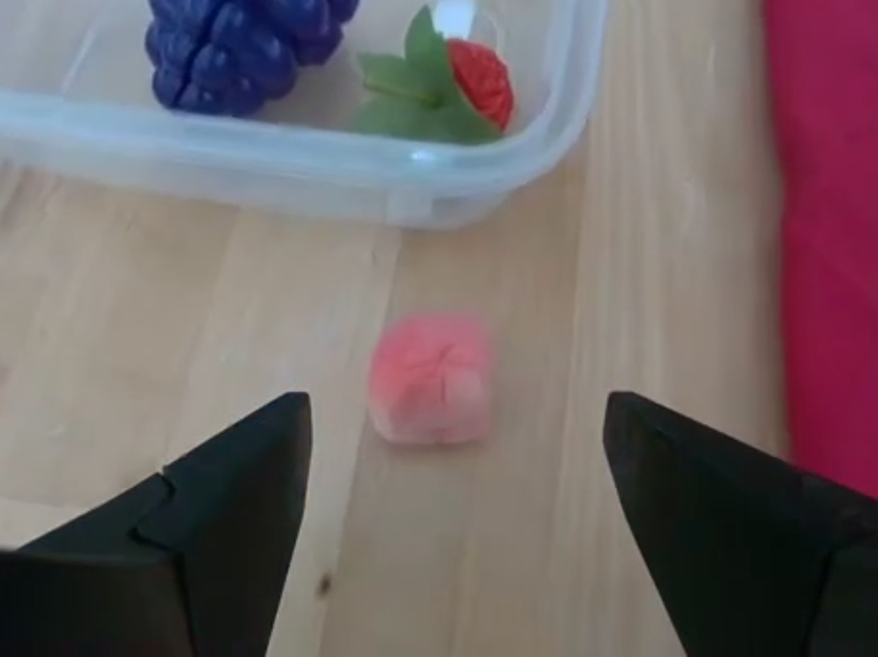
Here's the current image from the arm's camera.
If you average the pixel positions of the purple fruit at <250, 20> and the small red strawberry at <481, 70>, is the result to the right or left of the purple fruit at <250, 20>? right
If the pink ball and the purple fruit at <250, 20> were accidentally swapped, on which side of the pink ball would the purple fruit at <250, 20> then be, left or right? right
